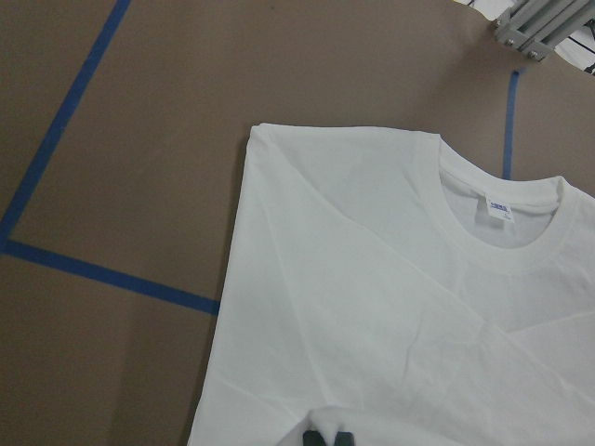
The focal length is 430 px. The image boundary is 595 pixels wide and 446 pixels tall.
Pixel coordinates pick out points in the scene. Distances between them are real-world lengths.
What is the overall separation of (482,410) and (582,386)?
11.3cm

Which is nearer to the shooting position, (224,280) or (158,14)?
(224,280)

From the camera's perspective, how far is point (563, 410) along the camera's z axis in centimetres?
37.8

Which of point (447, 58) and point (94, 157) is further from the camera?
point (447, 58)

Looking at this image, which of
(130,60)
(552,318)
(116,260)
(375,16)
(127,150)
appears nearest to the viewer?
(116,260)

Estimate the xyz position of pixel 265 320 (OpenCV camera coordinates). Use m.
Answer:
(-0.025, 0.072, 0.327)

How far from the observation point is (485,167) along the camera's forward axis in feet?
1.449

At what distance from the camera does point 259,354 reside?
318 mm

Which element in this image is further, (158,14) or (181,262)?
(158,14)

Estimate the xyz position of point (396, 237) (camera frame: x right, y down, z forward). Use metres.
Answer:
(0.087, 0.011, 0.383)

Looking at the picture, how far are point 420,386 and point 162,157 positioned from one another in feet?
0.903

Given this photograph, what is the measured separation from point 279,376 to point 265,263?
0.085 m

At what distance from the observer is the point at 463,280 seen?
1.286ft

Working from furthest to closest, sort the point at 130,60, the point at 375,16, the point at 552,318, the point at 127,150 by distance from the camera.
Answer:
the point at 375,16, the point at 552,318, the point at 130,60, the point at 127,150

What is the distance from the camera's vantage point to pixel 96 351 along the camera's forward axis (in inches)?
11.24

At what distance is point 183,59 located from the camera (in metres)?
0.372

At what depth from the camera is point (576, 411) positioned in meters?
0.382

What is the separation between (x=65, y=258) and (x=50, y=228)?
0.96 inches

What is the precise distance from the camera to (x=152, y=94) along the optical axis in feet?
1.160

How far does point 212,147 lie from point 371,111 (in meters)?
0.161

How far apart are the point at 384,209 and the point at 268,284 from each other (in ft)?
0.422

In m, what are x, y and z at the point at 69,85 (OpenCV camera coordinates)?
(-0.177, -0.109, 0.334)

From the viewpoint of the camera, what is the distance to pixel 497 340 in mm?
383
